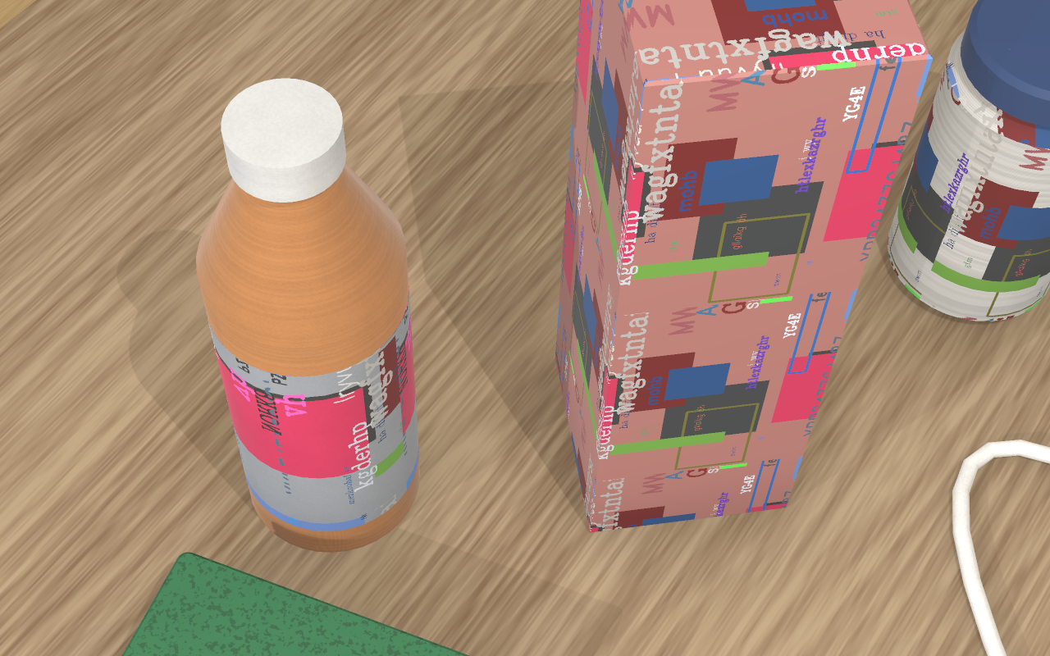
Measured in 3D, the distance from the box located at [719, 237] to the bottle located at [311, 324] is 109mm.
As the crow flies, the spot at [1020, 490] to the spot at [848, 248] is 168mm.
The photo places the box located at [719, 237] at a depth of 404mm.
